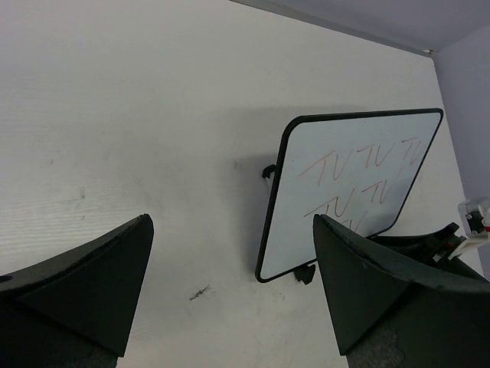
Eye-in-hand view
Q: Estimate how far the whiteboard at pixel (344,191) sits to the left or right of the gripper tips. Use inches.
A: 5.1 in right
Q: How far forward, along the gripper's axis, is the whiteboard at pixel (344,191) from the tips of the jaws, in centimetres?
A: around 15.6 cm
